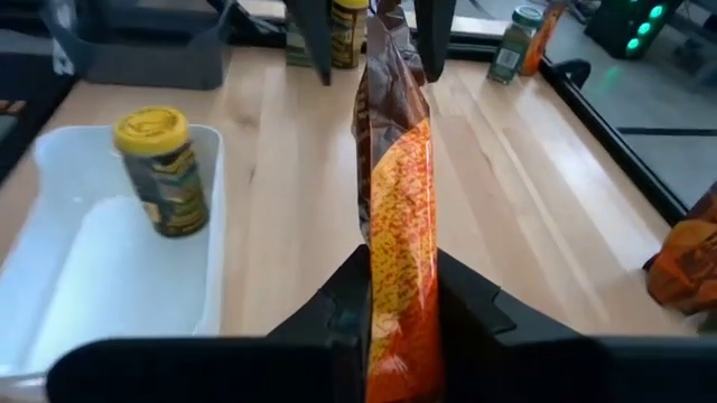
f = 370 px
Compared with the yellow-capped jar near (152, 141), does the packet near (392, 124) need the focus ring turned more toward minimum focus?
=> Yes.
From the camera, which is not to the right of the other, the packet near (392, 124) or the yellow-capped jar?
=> The yellow-capped jar.
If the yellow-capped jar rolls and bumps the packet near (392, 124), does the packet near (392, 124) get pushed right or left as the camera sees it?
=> Right.
